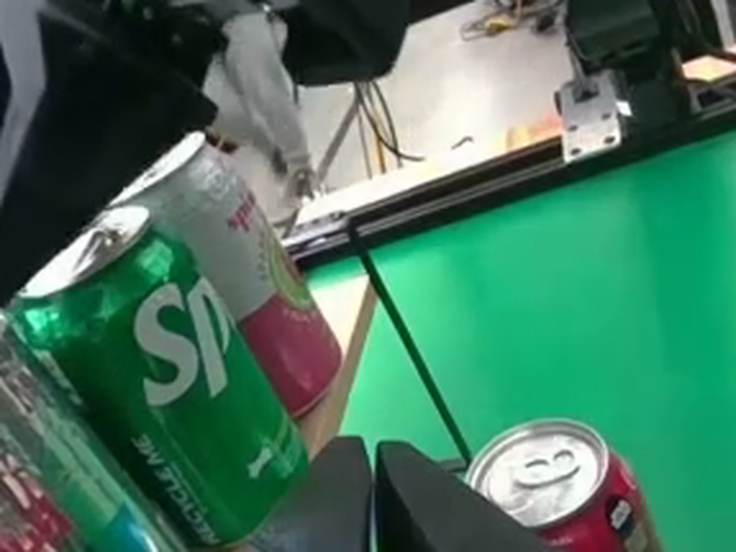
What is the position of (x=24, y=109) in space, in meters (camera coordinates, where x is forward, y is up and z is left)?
(0.202, 0.041, 0.085)

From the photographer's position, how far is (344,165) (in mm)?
3568

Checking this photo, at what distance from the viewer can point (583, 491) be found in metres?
0.294

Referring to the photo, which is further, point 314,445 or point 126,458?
point 314,445

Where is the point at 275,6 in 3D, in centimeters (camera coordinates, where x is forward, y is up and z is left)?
(18.9, 6.0, 2.1)

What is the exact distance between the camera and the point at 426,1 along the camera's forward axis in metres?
1.134

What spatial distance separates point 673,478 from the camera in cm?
44.1

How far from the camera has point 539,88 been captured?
3212 millimetres

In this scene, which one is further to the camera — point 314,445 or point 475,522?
point 314,445

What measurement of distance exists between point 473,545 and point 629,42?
68.1 centimetres

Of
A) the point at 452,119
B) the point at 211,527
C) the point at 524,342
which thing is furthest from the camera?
the point at 452,119

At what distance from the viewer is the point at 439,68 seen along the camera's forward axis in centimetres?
392.9

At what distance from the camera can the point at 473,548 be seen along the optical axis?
7.3 cm

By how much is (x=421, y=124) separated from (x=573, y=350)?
2948mm

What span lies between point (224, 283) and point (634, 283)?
0.369m

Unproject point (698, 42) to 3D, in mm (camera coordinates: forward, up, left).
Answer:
(762, 202, -285)

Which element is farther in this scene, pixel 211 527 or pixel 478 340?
pixel 478 340

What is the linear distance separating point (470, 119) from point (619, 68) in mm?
2558

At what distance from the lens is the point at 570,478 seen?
0.302 m

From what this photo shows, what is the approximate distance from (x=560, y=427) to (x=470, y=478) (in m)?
0.040

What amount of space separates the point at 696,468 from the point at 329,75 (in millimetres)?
330

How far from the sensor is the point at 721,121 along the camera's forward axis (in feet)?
2.350

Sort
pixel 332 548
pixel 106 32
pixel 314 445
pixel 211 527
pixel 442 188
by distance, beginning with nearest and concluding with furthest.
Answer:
pixel 332 548 < pixel 106 32 < pixel 211 527 < pixel 314 445 < pixel 442 188
